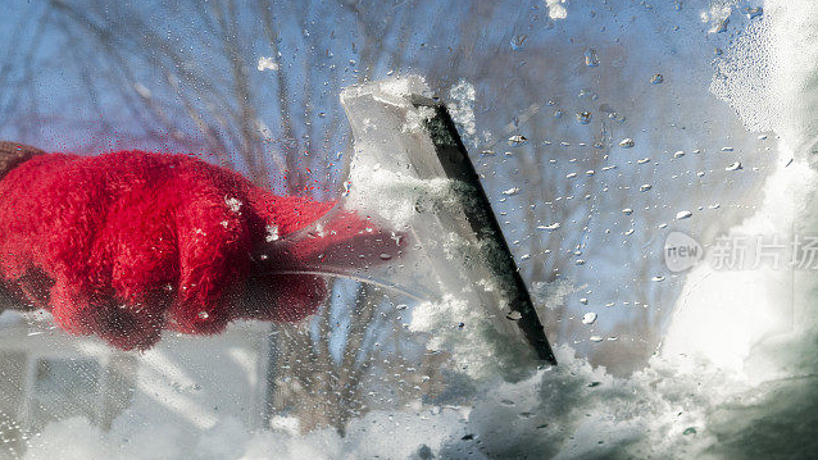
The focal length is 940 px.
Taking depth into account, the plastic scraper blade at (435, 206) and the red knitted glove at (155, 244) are 9.9 centimetres apart.
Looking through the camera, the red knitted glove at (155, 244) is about 32.7 centimetres away.
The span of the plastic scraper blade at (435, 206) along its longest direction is 11.9 centimetres.
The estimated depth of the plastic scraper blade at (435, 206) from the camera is 33.9 centimetres.
